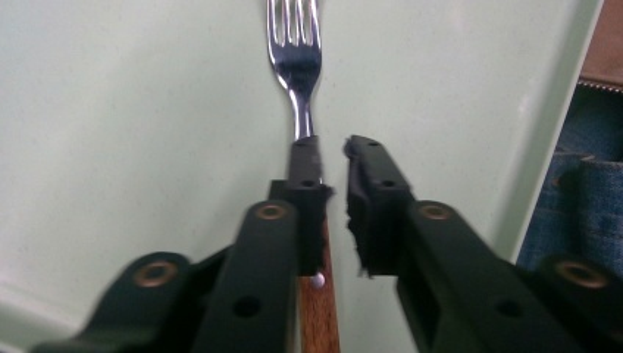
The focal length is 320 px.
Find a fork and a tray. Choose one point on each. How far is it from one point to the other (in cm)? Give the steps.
Fork: at (294, 55), depth ≈ 14.7 cm
Tray: at (146, 130), depth ≈ 13.5 cm
Gap in the image plane ≈ 7.2 cm
Depth gap = 14.7 − 13.5 = 1.2 cm
Total distance = √(gap in the image plane² + depth gap²) = √(7.2² + 1.2²) = 7.3 cm
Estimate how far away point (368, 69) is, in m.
0.152
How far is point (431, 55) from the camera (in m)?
0.157
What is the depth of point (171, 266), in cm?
6.3
